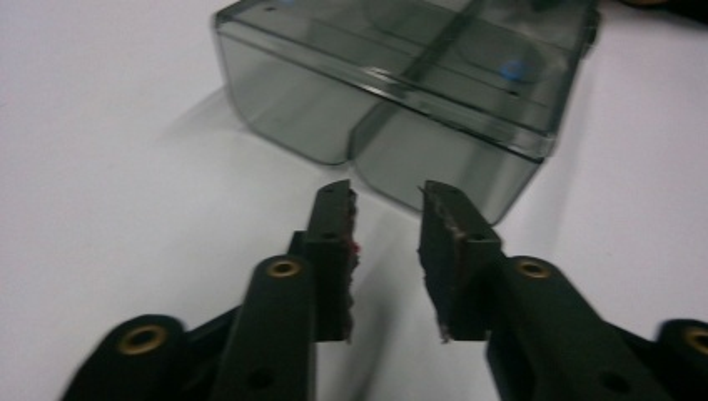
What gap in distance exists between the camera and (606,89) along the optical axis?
0.219 metres

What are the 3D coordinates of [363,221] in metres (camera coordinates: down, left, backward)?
(0.008, -0.003, -0.141)

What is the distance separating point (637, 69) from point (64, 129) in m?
0.330

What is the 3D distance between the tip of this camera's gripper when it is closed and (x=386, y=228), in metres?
0.027

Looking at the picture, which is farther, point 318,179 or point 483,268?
point 318,179

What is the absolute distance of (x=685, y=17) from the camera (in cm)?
30.0

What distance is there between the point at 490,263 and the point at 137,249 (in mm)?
115

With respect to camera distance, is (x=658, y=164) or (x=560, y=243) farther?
(x=658, y=164)

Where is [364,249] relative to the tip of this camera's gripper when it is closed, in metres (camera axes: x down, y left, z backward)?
(0.010, 0.006, -0.020)

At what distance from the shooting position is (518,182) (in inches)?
4.40

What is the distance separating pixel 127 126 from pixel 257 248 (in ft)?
0.298

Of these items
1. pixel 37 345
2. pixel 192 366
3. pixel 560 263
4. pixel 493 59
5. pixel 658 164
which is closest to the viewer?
pixel 192 366

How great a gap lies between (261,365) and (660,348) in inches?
2.47

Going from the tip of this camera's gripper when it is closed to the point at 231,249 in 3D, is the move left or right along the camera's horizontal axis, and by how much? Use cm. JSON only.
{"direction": "left", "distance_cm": 5.3}

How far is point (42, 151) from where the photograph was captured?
149mm

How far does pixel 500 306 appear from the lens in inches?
2.63

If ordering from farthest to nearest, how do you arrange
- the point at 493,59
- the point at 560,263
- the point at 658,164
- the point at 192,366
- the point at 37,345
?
the point at 493,59 → the point at 658,164 → the point at 560,263 → the point at 37,345 → the point at 192,366

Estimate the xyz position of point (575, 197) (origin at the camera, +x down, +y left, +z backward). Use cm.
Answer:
(-0.1, -9.8, -16.0)

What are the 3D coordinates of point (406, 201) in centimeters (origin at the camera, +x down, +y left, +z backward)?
(0.0, -2.1, -14.5)

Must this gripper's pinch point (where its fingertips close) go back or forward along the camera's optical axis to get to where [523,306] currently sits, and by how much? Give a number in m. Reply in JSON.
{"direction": "back", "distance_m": 0.053}

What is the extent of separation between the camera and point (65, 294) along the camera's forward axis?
0.374 feet

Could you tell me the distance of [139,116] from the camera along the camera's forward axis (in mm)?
167

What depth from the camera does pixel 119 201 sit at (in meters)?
0.137

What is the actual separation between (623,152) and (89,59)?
0.927 ft

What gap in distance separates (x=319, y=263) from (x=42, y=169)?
138 millimetres

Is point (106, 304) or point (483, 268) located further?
point (106, 304)

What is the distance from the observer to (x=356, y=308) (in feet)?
0.391
